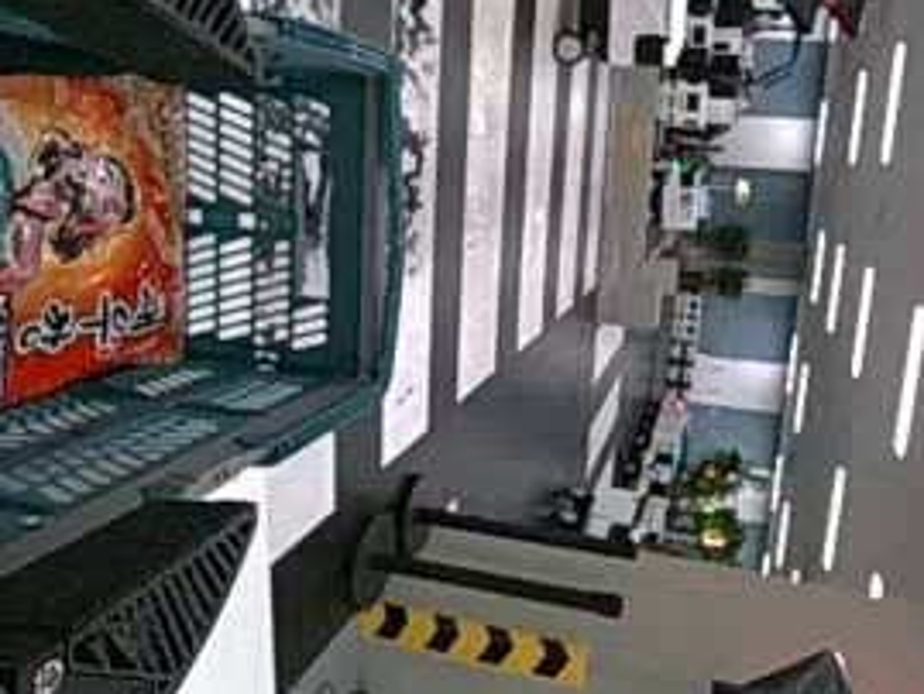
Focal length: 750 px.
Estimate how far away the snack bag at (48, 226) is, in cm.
36.1
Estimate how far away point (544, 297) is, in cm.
473.4
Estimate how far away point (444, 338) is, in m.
3.100
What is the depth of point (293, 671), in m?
2.166
